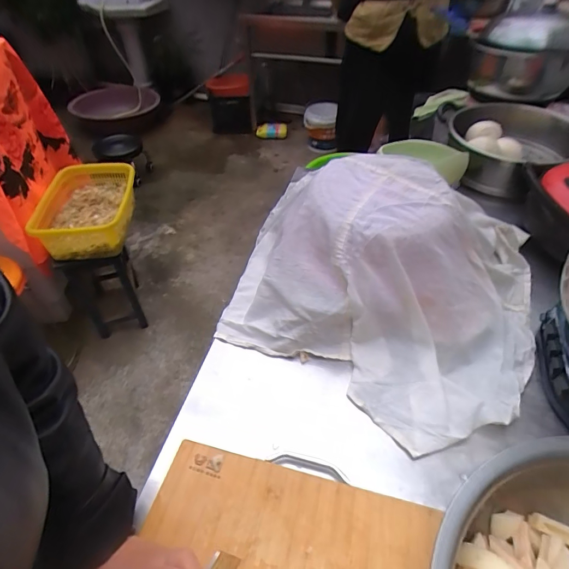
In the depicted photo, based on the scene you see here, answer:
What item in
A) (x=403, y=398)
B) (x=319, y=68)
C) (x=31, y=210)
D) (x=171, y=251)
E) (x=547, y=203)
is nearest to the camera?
(x=403, y=398)

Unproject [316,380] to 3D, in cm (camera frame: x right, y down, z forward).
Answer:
(4.9, 14.6, 57.9)

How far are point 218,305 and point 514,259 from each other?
3.983ft

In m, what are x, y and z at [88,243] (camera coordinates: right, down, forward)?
(-0.649, -0.135, 1.266)

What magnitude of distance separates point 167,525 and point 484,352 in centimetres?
49.7

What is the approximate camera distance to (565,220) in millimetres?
711

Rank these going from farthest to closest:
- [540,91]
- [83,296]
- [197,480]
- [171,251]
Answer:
[171,251]
[83,296]
[540,91]
[197,480]

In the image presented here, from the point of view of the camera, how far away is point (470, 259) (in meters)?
0.60

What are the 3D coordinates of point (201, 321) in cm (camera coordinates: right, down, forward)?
(-35.4, 15.8, 164.0)

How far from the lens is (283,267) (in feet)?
2.06

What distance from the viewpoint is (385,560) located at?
0.40 metres

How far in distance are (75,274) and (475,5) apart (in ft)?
6.65

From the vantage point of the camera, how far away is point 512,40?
1.06 m

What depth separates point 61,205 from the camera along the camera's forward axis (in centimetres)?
146.9

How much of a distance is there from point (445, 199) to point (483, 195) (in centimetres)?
42.3

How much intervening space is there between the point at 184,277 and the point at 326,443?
145.2 centimetres

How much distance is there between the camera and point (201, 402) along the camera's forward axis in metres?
0.56

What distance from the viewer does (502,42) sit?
106.6cm

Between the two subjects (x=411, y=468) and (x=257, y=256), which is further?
(x=257, y=256)

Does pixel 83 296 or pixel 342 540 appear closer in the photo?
pixel 342 540

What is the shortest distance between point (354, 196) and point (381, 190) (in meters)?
0.04

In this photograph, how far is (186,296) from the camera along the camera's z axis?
1767 millimetres

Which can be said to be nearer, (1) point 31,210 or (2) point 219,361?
(2) point 219,361
